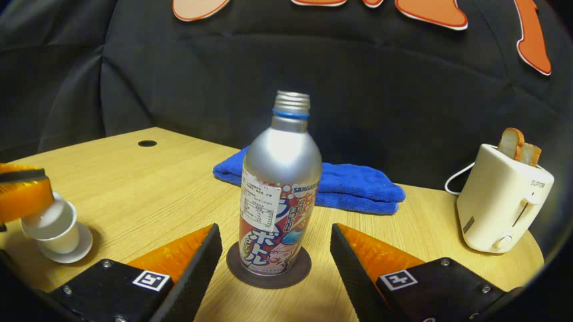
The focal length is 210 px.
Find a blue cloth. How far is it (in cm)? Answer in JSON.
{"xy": [356, 188], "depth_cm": 31.0}
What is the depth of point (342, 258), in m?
0.110
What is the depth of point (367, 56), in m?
0.330
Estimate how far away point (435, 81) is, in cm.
29.2
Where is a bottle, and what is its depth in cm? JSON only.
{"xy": [282, 163], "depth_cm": 12.4}
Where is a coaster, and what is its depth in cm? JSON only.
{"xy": [276, 281], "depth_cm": 15.5}
